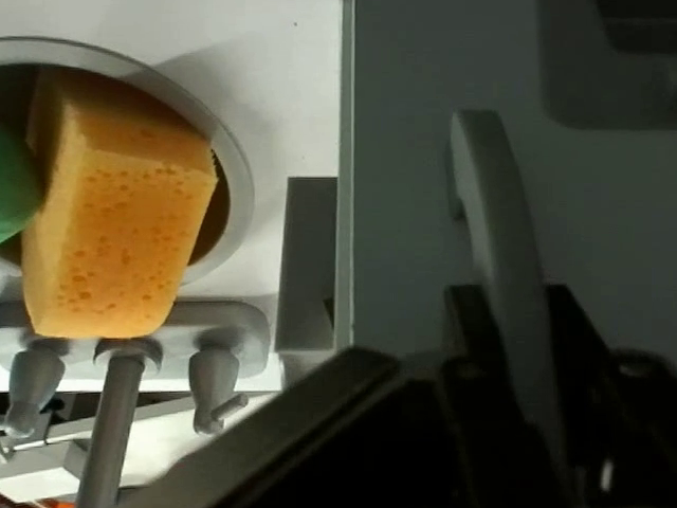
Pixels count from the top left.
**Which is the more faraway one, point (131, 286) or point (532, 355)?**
Point (131, 286)

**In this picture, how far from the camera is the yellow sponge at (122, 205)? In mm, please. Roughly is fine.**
331 millimetres

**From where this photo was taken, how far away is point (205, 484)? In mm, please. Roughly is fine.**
99 millimetres

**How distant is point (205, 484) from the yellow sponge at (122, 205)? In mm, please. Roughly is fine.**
248 millimetres

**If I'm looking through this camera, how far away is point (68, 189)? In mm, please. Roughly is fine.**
325 millimetres

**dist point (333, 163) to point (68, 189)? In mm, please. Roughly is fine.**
113 millimetres

